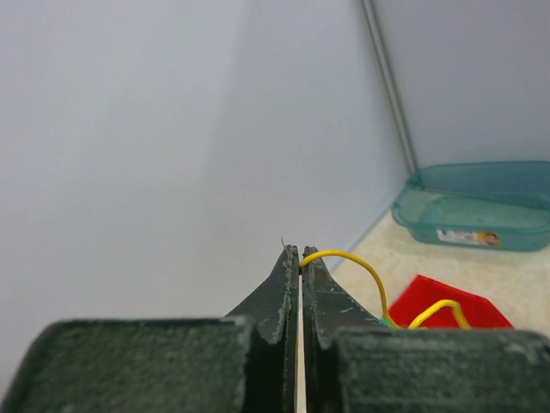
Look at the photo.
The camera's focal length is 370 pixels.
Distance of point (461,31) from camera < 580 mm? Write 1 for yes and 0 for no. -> 0
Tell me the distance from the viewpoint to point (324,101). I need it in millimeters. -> 869 mm
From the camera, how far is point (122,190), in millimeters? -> 642 mm
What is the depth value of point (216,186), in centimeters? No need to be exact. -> 74 cm
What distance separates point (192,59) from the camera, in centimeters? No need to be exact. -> 67 cm
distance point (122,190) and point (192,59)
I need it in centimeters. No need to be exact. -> 26 cm
